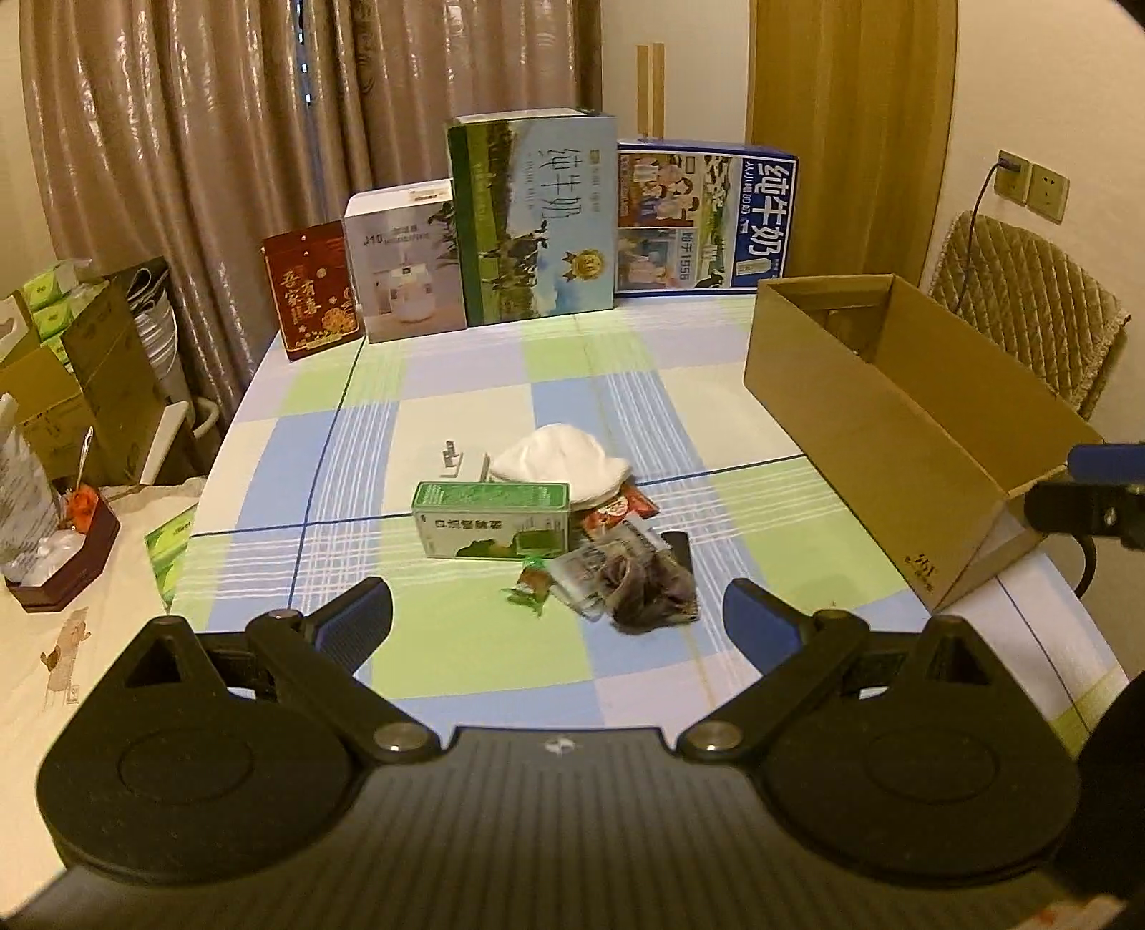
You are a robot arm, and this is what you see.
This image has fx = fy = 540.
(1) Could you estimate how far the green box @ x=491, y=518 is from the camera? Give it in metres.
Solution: about 0.376 m
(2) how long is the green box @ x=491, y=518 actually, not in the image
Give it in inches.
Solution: about 4.4 in
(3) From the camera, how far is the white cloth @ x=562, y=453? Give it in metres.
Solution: about 0.431 m
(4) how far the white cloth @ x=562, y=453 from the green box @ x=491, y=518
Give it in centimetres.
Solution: about 8.7 cm
